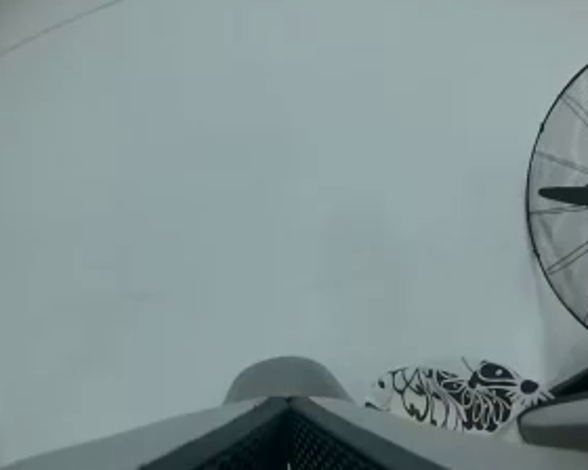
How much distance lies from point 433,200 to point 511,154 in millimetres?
338

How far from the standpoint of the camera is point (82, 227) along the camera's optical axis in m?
0.935

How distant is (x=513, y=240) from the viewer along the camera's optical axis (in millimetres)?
904

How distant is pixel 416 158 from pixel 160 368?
1.025m

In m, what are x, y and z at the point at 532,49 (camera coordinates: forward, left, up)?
(0.952, -0.907, 0.712)

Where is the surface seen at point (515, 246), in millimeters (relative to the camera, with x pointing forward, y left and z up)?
(902, -709, -33)

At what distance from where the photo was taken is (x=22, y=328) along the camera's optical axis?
90.7 cm

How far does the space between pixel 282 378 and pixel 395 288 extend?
413 mm

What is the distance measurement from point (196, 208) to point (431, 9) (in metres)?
1.086

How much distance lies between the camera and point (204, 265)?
36.16 inches

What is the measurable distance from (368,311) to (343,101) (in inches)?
25.40

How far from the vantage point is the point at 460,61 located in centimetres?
95.1

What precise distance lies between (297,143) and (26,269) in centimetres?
104.4

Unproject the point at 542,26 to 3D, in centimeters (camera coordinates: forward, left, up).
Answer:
(96.0, -100.1, 84.6)

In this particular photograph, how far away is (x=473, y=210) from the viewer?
35.98 inches

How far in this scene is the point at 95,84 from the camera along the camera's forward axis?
97.3 centimetres

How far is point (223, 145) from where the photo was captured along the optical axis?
3.095ft

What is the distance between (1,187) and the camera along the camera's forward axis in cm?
95.3
